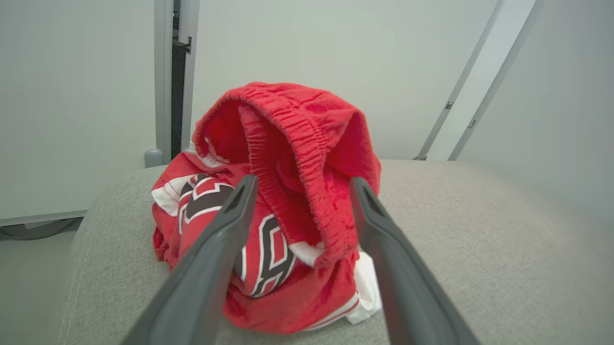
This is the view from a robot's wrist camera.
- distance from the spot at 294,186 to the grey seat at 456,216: 316 mm.
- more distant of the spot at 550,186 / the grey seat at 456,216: The spot at 550,186.
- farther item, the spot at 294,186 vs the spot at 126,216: The spot at 126,216.
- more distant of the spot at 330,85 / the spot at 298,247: The spot at 330,85.
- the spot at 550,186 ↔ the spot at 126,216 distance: 1098 mm.
